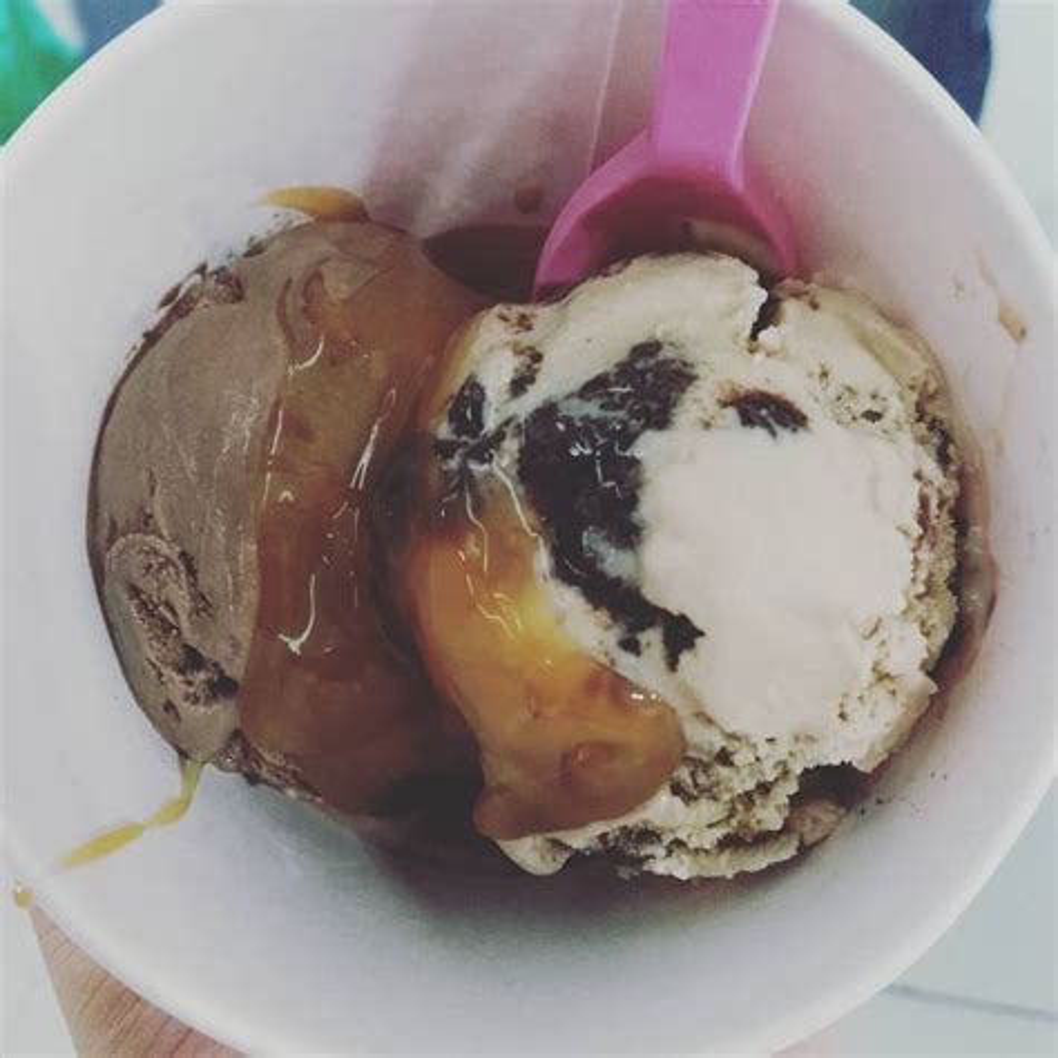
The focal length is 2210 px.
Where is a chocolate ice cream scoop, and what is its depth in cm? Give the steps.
Position in the image: (273, 512)
Endpoints: (268, 780), (291, 231)
Apparent size = √((291 - 268)² + (780 - 231)²) = 549 px
Physical size ≈ 5.1 cm
Depth = focal length · physical size / apparent size = 2210 · 5.1 / 549 = 20.5 cm
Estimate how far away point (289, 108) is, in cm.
20.0
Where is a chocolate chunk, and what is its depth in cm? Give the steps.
Position in the image: (606, 483)
Endpoints: (601, 373), (621, 648)
Apparent size = √((621 - 601)² + (648 - 373)²) = 276 px
Physical size ≈ 2.4 cm
Depth = focal length · physical size / apparent size = 2210 · 2.4 / 276 = 19.2 cm
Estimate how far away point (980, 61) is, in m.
0.238
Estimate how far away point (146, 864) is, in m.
0.192
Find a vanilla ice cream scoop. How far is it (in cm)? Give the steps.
Position in the image: (699, 545)
Endpoints: (655, 260), (753, 867)
Apparent size = √((753 - 655)² + (867 - 260)²) = 615 px
Physical size ≈ 5.5 cm
Depth = focal length · physical size / apparent size = 2210 · 5.5 / 615 = 19.8 cm
